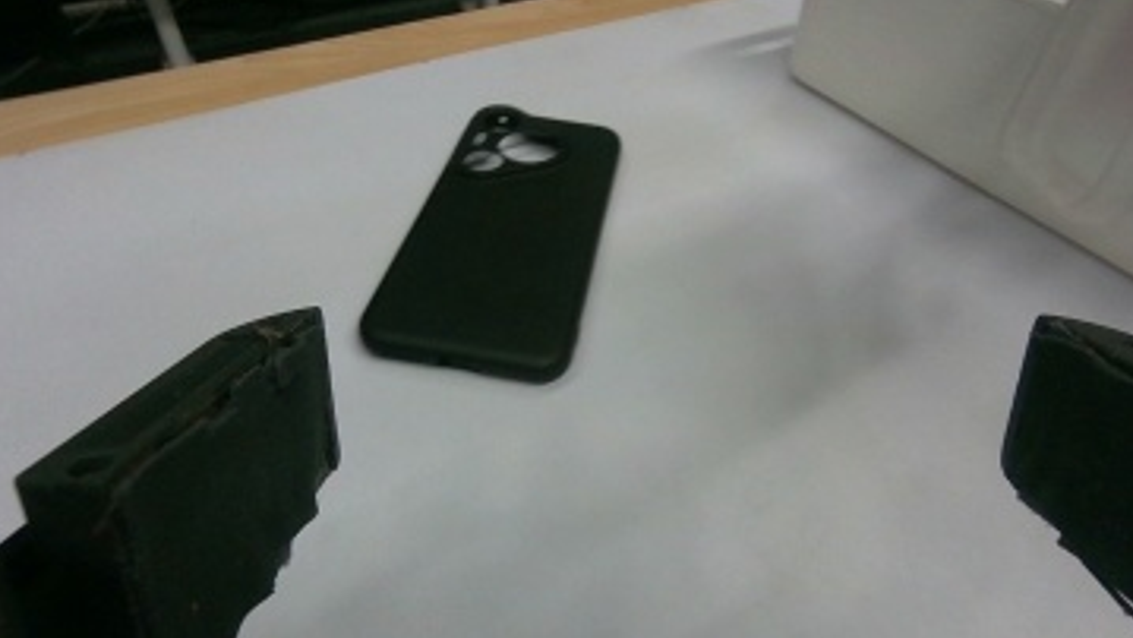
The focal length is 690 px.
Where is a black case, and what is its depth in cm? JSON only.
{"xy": [497, 244], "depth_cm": 27.8}
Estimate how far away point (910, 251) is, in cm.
31.5
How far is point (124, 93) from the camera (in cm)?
39.0
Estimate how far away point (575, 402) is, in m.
0.24
